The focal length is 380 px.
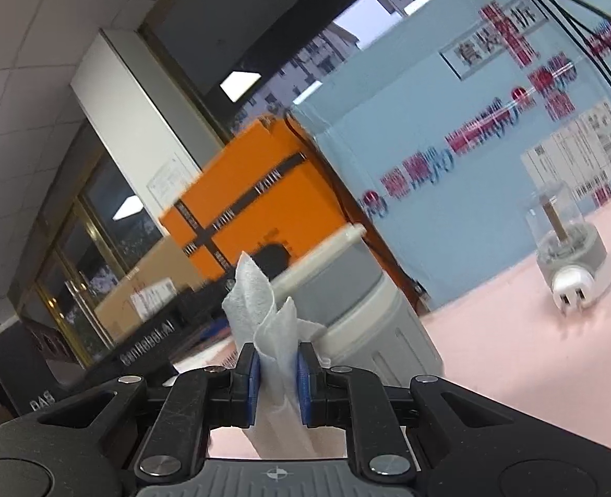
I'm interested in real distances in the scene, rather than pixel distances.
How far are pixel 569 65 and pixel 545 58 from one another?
0.096 ft

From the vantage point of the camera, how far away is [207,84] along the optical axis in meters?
3.093

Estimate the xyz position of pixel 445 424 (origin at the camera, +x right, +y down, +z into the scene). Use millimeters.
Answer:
(28, 34, 68)

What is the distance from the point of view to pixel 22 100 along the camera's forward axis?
2011 millimetres

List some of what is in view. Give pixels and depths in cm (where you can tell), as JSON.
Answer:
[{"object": "pink table", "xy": [573, 379], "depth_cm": 19.0}, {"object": "white plug", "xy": [573, 285], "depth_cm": 22.7}, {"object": "crumpled white wipe", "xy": [267, 317]}]

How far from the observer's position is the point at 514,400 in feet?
0.711

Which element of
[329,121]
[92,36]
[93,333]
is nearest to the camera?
[329,121]

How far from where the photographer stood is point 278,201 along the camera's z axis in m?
0.449

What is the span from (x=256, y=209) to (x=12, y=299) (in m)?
5.411

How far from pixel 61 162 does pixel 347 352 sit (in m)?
3.797

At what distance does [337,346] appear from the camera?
0.572 feet

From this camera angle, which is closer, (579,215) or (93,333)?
(579,215)

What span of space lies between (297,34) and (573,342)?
12.180 ft

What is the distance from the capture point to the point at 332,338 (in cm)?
17.6

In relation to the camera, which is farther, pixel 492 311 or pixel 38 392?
pixel 492 311

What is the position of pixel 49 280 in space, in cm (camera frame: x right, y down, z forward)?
(-294.9, 35.9, 381.2)

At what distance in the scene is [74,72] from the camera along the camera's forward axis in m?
2.206

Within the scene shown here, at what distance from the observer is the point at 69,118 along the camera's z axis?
2627 mm
